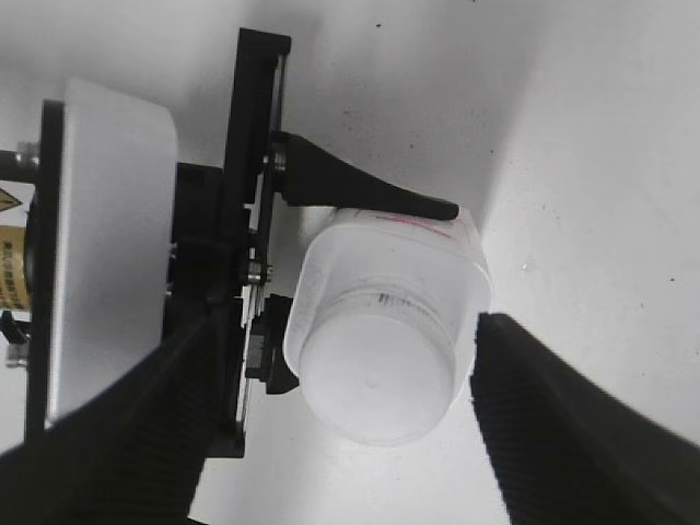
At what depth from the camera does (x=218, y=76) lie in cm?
24.9

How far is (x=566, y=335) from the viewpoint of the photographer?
253mm

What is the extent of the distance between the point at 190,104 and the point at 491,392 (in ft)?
0.668

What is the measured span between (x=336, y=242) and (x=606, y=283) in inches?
5.86

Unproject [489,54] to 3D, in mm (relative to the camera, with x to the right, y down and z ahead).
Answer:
(57, -79, 226)

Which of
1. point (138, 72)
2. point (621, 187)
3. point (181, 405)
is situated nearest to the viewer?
point (181, 405)

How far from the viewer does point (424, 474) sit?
28.9 centimetres

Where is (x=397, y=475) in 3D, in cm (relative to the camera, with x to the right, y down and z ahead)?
(2.4, 12.6, 29.2)

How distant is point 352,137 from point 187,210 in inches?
3.89

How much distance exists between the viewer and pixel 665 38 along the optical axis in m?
0.213

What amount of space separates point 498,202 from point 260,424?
0.575 ft

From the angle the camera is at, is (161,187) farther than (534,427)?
Yes

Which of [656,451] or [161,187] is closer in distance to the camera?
[656,451]

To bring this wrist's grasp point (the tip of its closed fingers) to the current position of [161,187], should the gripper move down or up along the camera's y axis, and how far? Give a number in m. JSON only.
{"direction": "up", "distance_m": 0.037}

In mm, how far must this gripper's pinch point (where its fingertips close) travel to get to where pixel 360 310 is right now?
13

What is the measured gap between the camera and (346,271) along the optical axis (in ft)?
0.492

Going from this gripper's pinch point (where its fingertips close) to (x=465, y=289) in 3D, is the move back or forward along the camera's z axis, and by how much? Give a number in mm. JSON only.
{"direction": "forward", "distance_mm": 31}

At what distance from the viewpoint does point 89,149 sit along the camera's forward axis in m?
0.104

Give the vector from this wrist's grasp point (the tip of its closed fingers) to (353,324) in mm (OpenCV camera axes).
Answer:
(1, -6, 8)

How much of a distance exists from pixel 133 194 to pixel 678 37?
21.3cm

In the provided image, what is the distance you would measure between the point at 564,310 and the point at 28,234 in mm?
217

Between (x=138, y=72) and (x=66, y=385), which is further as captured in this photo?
(x=138, y=72)

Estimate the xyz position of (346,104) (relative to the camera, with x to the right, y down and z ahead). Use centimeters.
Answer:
(-0.3, -6.3, 24.2)

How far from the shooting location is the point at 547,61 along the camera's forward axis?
223 mm

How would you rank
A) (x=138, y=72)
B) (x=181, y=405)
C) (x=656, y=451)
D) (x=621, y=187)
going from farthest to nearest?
(x=138, y=72)
(x=621, y=187)
(x=181, y=405)
(x=656, y=451)

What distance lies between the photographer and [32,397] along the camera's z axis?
113 millimetres

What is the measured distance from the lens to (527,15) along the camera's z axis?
0.220 m
